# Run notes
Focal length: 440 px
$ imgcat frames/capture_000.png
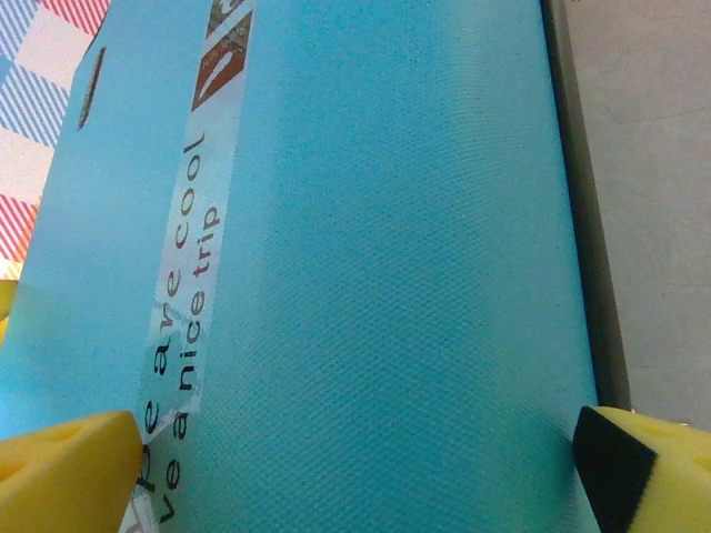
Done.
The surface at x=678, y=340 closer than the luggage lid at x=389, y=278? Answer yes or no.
No
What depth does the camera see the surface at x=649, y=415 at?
About 205 millimeters from the camera.
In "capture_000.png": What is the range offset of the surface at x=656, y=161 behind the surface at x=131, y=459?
Roughly 145 millimeters.
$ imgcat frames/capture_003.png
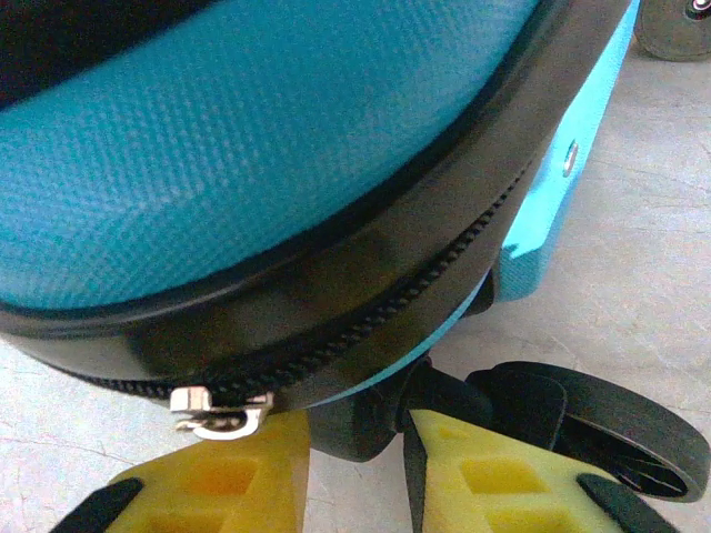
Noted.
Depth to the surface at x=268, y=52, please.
The depth is 45 millimeters.
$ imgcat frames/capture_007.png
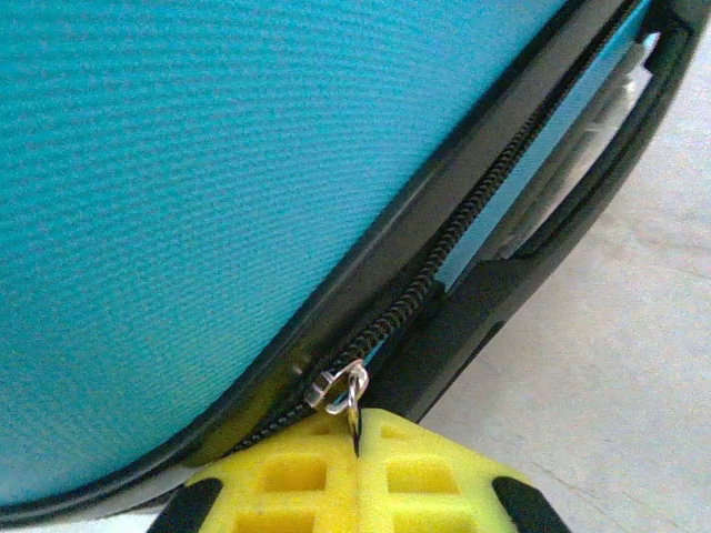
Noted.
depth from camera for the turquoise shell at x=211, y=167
Maybe 52 millimeters.
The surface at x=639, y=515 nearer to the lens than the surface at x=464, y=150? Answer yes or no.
No
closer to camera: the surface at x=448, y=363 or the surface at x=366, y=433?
The surface at x=366, y=433.
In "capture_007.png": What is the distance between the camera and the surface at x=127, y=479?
The surface at x=127, y=479 sits about 68 millimeters away.
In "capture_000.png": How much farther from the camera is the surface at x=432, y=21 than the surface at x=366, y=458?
Looks like 24 millimeters.
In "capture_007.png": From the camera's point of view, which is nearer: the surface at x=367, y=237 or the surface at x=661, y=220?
The surface at x=367, y=237 sits closer.
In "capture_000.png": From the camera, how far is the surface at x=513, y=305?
The camera is 93 millimeters from the surface at x=513, y=305.
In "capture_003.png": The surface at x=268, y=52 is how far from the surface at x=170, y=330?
~32 millimeters
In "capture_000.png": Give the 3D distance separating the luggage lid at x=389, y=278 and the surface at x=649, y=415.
It's about 192 millimeters.
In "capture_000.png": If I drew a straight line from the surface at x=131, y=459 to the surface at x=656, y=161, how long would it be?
They're about 277 millimeters apart.
